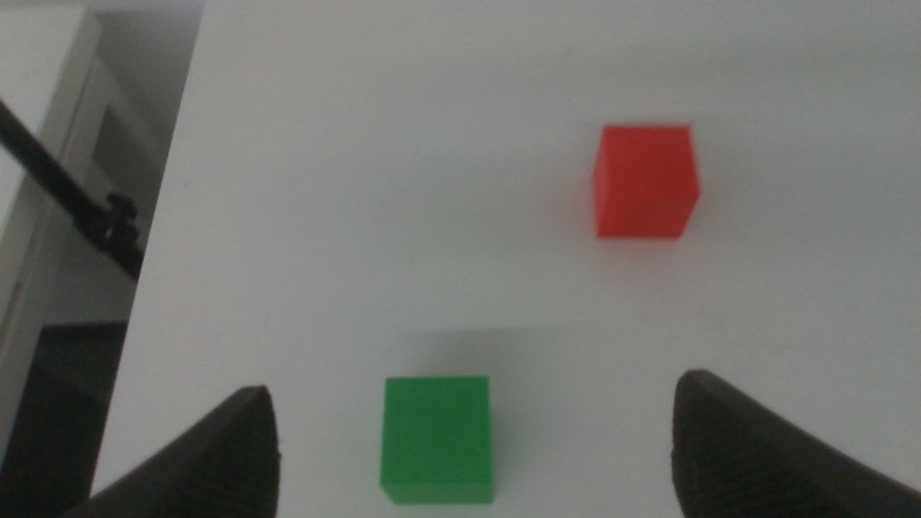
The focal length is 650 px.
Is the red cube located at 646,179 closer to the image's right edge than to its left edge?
Yes.
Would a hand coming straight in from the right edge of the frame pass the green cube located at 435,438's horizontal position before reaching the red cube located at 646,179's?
No.
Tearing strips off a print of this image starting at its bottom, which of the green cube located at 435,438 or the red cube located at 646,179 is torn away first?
The green cube.
